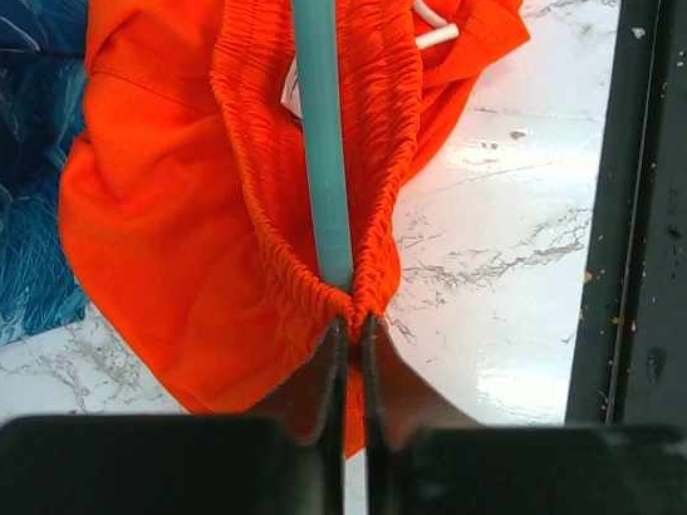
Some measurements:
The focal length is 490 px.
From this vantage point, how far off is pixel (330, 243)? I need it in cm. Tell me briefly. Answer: Roughly 14.6 cm.
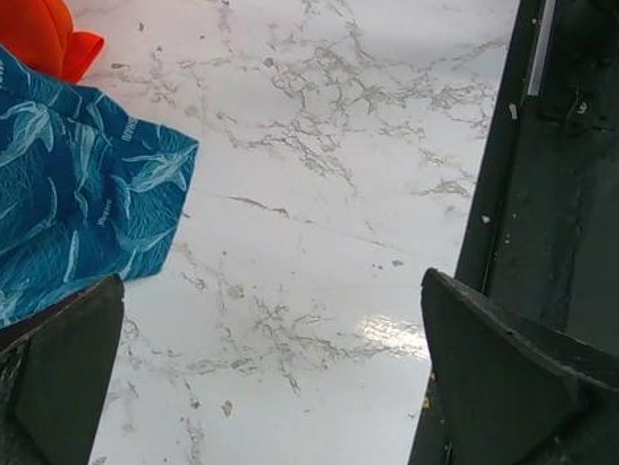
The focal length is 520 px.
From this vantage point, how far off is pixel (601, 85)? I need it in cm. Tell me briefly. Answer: Roughly 49.9 cm.
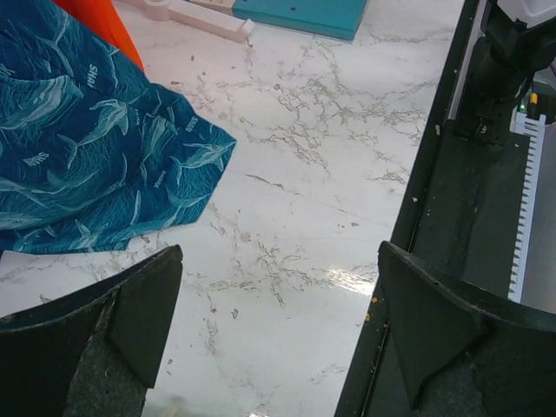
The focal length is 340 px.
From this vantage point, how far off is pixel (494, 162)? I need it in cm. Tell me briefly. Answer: Roughly 45.2 cm.
